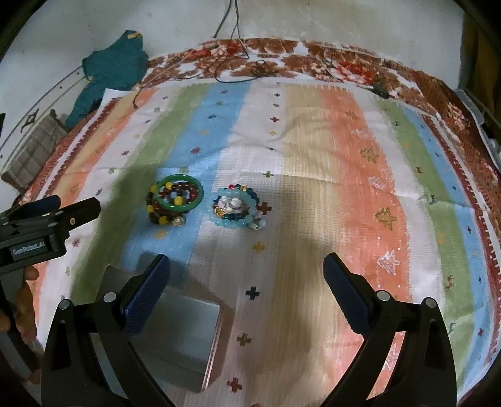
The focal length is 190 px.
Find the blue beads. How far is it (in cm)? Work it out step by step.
Pixel: (236, 211)
Endpoints: (211, 203), (269, 209)
Size in the image = √((269 - 211)² + (209 - 203)²) = 58 px
Actual size ≈ 8.3 cm
Distance from the camera = focal length × actual size / size in the image = 190 × 8.3 / 58 = 27.2 cm
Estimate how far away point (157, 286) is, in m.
0.089
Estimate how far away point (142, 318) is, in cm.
6.8
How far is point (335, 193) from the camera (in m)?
0.268
